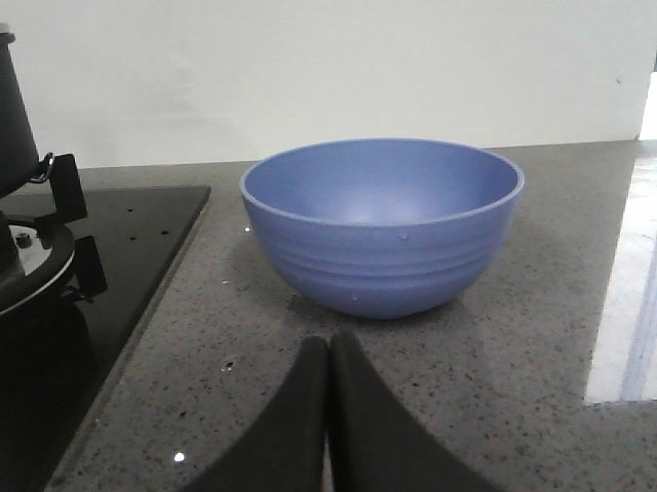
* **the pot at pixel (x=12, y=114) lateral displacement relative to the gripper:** Left: 18 cm
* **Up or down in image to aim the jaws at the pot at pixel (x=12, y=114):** Up
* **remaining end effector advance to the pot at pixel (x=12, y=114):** 20 cm
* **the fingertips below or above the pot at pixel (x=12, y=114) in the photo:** Below
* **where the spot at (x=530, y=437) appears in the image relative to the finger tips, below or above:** Below
